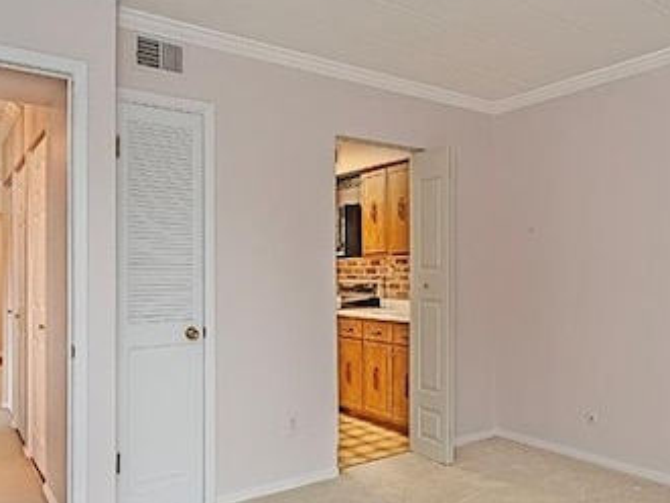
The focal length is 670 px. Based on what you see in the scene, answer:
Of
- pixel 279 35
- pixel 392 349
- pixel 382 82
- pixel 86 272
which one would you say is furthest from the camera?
pixel 392 349

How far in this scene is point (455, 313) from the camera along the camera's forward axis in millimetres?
4836

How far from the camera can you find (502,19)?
3.53m

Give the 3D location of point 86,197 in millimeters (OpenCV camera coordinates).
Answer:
(-1095, -234, 3061)

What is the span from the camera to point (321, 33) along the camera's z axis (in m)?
3.81

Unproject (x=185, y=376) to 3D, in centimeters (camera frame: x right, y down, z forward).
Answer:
(-82, 70, 374)

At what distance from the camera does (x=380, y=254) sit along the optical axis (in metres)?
6.26

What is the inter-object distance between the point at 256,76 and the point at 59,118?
1.12m

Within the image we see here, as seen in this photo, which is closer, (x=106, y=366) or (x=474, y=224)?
(x=106, y=366)

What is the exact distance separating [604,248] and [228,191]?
8.22 feet

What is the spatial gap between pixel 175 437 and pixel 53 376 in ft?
2.65

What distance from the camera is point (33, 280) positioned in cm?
504

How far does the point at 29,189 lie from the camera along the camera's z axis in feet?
16.7

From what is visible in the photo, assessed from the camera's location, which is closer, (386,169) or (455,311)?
(455,311)

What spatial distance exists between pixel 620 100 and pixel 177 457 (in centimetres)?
354

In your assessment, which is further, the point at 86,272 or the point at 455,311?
the point at 455,311

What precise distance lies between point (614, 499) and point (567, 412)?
0.96 m

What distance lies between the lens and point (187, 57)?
3802 mm

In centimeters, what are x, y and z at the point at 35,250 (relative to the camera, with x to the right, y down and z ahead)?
(-210, 0, 489)

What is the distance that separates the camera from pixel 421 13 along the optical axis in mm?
3472

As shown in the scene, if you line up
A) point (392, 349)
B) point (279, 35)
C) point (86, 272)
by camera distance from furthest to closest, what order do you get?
point (392, 349) > point (279, 35) > point (86, 272)

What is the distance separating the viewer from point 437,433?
464 cm

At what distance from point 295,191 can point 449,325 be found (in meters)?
1.43
